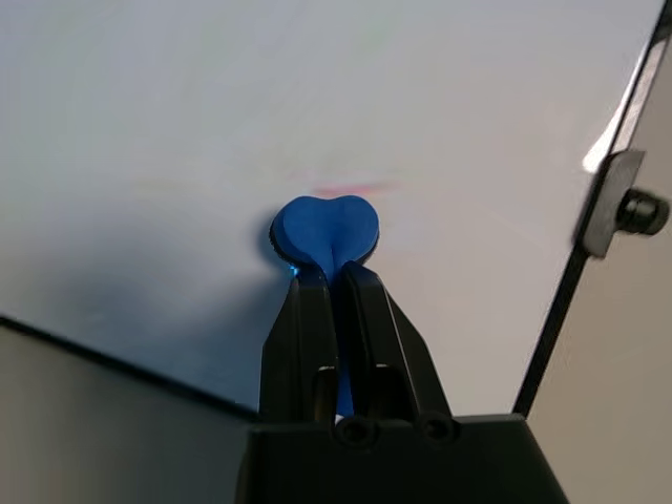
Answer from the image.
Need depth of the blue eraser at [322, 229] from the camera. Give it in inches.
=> 5 inches
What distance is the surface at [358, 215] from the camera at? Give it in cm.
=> 14 centimetres
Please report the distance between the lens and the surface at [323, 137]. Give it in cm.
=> 17 centimetres
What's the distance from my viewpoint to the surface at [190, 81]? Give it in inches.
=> 7 inches
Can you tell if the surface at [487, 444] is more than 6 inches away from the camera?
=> No
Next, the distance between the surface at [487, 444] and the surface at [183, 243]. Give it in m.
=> 0.13 metres
